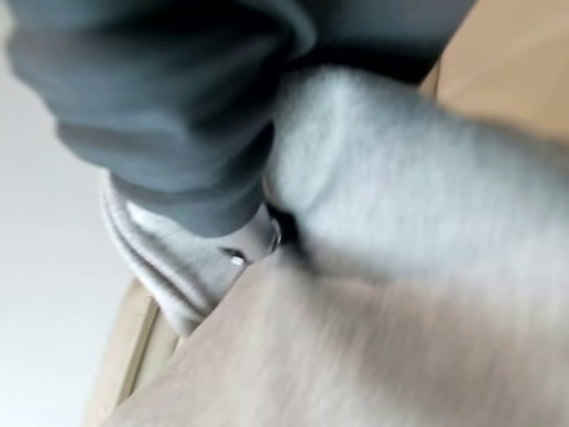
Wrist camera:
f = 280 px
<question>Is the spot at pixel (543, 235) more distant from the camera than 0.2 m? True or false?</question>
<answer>False</answer>
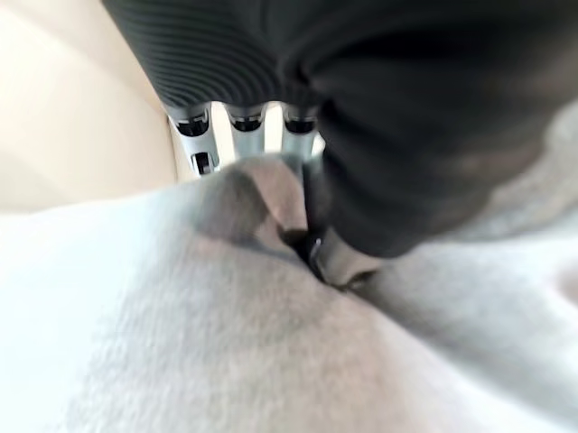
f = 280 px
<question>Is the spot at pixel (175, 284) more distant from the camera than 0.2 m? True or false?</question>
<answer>False</answer>
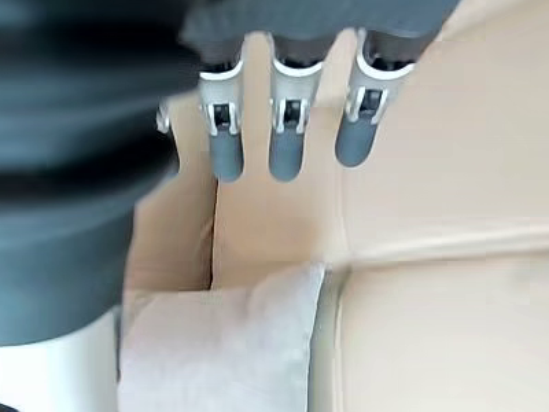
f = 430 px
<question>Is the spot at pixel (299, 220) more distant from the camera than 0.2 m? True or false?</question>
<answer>True</answer>
